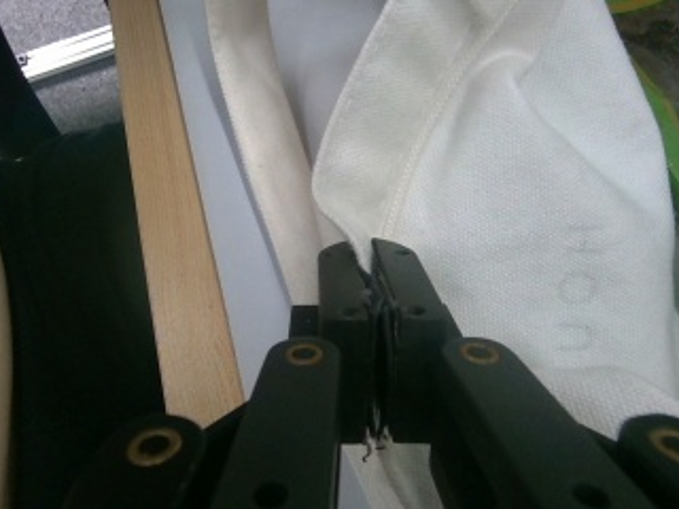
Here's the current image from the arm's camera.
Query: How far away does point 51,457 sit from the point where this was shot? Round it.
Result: around 25 cm
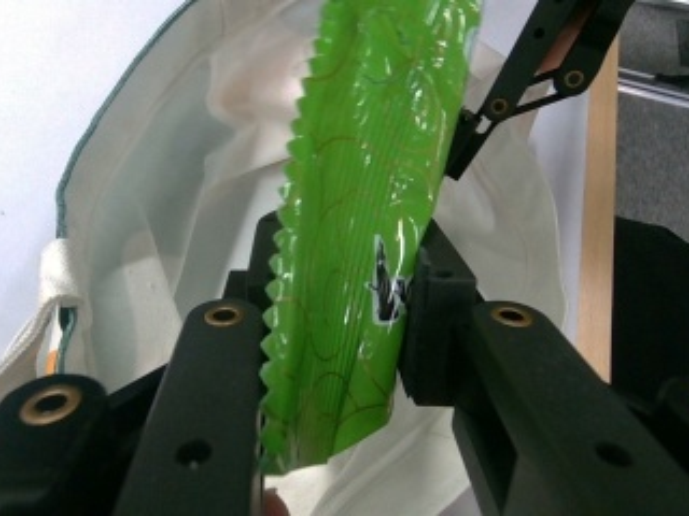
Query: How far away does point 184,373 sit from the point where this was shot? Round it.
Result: around 6 cm
